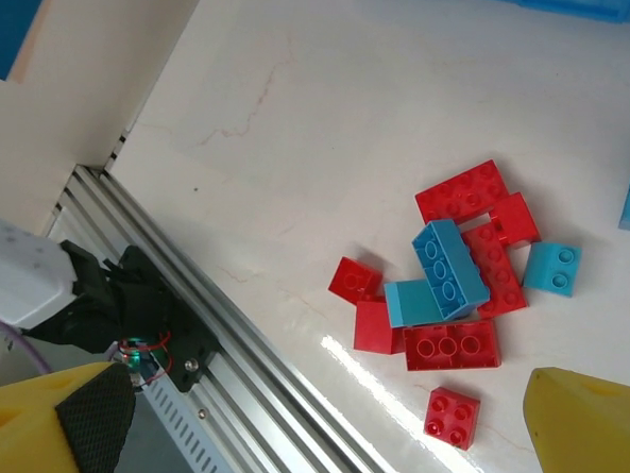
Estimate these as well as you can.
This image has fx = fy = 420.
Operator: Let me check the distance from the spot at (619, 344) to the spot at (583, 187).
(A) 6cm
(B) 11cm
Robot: B
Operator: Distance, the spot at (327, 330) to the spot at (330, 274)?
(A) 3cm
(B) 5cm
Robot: B
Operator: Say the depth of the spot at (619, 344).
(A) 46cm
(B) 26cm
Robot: B
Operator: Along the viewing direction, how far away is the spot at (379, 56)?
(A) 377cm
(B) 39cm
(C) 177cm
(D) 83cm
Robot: B
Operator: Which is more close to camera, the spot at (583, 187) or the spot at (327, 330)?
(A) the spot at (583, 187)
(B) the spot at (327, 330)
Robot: A
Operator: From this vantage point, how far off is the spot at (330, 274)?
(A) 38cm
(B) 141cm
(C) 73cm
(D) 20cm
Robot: A
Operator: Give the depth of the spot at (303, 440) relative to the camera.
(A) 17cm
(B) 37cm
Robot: B
